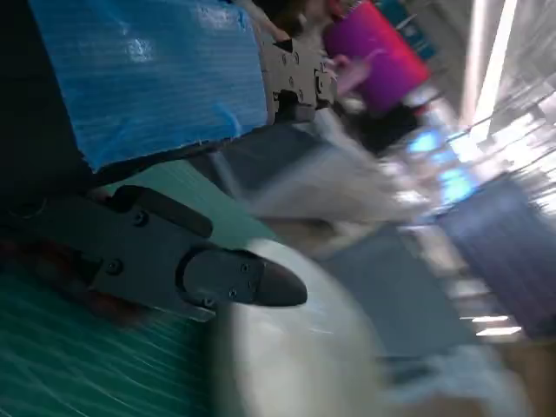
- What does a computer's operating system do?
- It manages the computer's hardware and lets other programs run on it.
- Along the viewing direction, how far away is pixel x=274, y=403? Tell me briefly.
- About 31.8 cm from the camera.
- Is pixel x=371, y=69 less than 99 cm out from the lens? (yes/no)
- No
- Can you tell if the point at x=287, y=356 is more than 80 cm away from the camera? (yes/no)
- No
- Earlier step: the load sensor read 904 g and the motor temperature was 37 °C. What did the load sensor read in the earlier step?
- The load sensor read 904 g.
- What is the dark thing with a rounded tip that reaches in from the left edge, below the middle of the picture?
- It is a finger of the gripper.
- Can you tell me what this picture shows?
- It shows a blurry, tilted close-up of a dark robotic gripper over a green surface, with a pale rounded object near its tip and a cluttered room behind.
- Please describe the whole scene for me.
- A dark mechanical gripper partly covered in shiny blue material reaches in from the left above a green surface. A whitish rounded object sits near the gripper's tip, and grey panels lie beyond it. The background is a tilted, motion-blurred room with bright lights and a vivid pink object near the top.
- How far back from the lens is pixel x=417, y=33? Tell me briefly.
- I'd say 425.9 cm.
